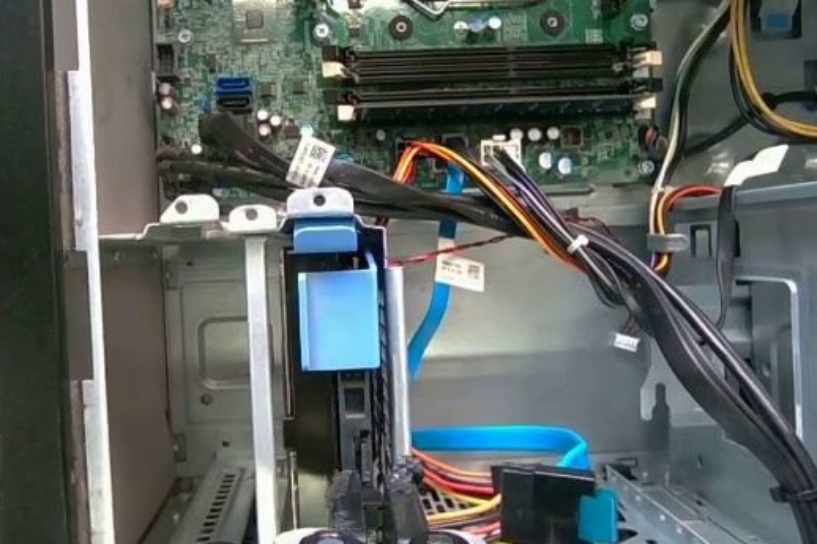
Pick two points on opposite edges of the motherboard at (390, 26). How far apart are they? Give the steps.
Physical span ≈ 24.2 cm
Opposite edges: (155, 26), (650, 26)
Span in the image = 650 - 155 = 495 px
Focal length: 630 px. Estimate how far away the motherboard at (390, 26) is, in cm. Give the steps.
Distance = focal length × physical span / span in the image = 630 × 24.2 / 495 = 30.8 cm
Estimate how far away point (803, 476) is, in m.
0.192
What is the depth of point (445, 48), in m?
0.304
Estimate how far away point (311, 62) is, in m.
0.303
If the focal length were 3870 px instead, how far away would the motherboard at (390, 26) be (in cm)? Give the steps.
Distance = focal length × physical span / span in the image = 3870 × 24.2 / 495 = 189.2 cm
